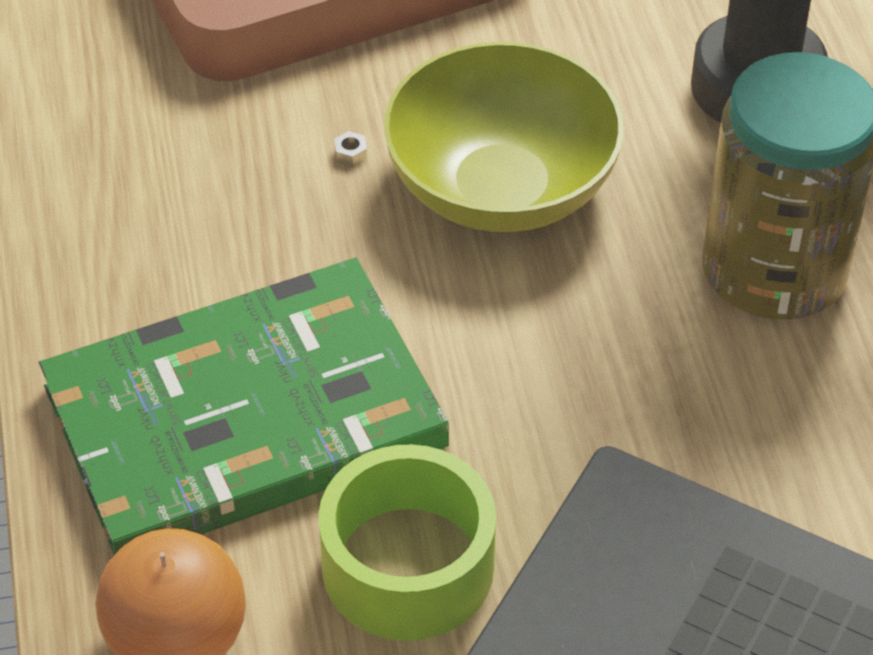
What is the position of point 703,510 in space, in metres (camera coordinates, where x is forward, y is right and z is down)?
(1.176, 0.147, 0.100)

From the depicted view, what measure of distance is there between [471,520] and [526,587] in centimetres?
4.8

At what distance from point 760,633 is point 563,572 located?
10.9cm

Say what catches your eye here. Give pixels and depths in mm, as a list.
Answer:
- jar (789, 185): 1185 mm
- bowl (503, 135): 1371 mm

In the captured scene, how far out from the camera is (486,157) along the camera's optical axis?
4.460ft

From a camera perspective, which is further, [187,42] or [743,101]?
[187,42]

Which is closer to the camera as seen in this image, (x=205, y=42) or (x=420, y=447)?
(x=420, y=447)

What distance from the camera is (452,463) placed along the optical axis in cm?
115.2

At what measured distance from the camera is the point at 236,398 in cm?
121.3

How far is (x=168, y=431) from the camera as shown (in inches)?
47.17

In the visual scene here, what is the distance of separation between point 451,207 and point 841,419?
0.26 m

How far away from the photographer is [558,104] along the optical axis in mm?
1364

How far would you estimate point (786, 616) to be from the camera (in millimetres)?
1132

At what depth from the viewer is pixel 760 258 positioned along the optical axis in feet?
4.06

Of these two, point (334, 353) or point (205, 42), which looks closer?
point (334, 353)

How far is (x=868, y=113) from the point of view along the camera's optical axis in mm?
1188

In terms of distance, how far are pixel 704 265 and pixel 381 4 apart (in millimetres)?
293

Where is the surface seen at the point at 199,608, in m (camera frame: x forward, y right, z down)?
(1.078, -0.119, 0.141)
